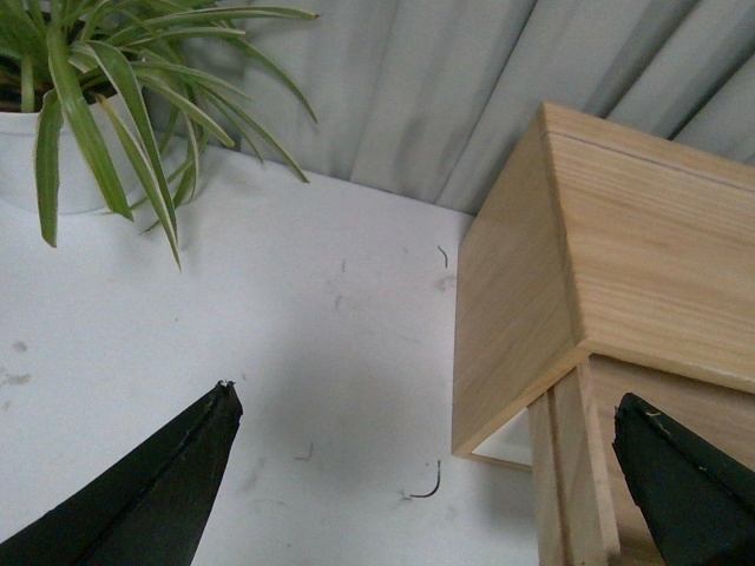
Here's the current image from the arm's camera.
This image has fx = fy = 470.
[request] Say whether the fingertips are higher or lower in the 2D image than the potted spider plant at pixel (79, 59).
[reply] In the 2D image, the fingertips appear lower than the potted spider plant at pixel (79, 59).
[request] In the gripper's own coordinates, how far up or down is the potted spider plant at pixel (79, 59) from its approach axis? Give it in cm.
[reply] Move the gripper 4.4 centimetres up.
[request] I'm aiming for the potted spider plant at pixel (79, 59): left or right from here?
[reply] Left, as far as I can tell.
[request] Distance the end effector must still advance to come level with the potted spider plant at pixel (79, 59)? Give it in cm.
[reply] 31.7 centimetres from the fingertips.
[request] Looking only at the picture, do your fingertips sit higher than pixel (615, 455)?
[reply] Yes.
